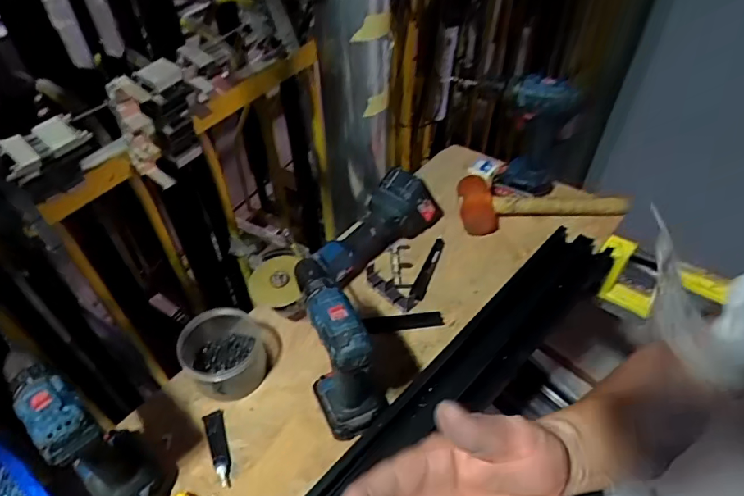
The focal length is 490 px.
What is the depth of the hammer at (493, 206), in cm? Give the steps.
Opposite edges: (459, 204), (628, 204)
Physical size across the view: about 29.5 cm
Size in the image = 628 - 459 = 169 px
Distance from the camera = focal length * physical size / size in the image = 490 * 29.5 / 169 = 85.5 cm
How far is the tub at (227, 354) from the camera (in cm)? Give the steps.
Opposite edges: (221, 307), (221, 401)
Physical size across the view: about 13.3 cm
Size in the image = 401 - 307 = 94 px
Distance from the camera = focal length * physical size / size in the image = 490 * 13.3 / 94 = 69.3 cm
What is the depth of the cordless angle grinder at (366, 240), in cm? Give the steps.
Opposite edges: (325, 275), (427, 186)
Physical size across the view: about 22.0 cm
Size in the image = sqrt((427 - 325)^2 + (275 - 186)^2) = 135 px
Distance from the camera = focal length * physical size / size in the image = 490 * 22.0 / 135 = 79.9 cm
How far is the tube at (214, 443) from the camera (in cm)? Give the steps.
Opposite edges: (212, 412), (225, 487)
Physical size across the view: about 10.1 cm
Size in the image = sqrt((225 - 212)^2 + (487 - 412)^2) = 76 px
Distance from the camera = focal length * physical size / size in the image = 490 * 10.1 / 76 = 65.1 cm
